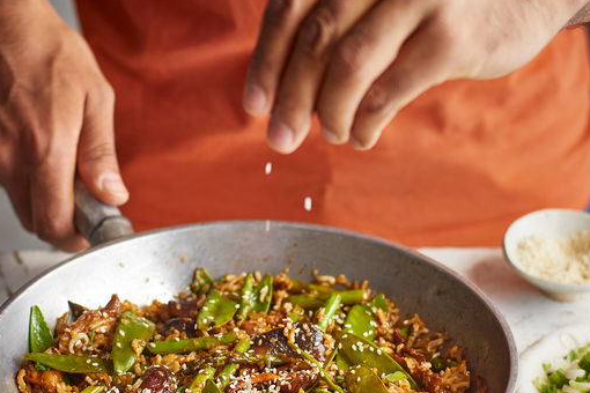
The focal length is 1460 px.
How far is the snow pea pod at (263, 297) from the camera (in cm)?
95.6
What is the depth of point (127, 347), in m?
0.906
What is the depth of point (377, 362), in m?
0.895
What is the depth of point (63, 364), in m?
0.880
